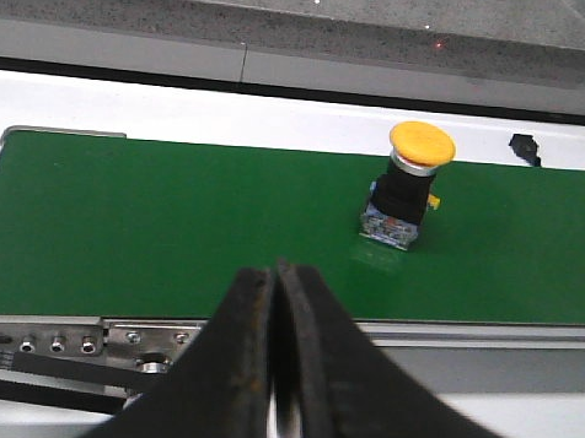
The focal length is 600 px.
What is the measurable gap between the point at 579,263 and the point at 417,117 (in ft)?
0.896

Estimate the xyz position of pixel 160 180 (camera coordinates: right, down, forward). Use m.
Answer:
(-0.086, -0.025, 0.387)

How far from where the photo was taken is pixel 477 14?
0.627 meters

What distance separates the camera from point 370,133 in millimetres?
598

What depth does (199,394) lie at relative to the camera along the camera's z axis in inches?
2.86

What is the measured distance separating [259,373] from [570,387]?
39.8 centimetres

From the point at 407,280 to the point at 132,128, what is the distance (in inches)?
11.57

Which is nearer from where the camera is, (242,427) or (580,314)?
(242,427)

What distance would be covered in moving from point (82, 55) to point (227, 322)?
53.4 centimetres

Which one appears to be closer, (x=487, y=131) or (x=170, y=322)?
(x=170, y=322)

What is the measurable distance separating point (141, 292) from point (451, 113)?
447 millimetres

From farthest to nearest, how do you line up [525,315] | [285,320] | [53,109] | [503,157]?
[503,157] → [53,109] → [525,315] → [285,320]

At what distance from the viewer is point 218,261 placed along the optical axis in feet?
1.143

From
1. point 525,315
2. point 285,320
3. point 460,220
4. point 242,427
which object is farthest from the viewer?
point 460,220

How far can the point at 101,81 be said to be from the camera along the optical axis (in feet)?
1.886

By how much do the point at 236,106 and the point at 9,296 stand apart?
1.096ft

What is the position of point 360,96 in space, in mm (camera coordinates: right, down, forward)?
(72, -130, 632)

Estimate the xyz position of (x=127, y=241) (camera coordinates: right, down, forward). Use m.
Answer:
(-0.095, 0.013, 0.346)

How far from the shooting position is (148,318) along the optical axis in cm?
31.2

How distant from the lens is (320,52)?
1.916ft

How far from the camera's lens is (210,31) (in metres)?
0.556

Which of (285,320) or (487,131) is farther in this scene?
(487,131)

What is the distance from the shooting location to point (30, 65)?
1.851 ft
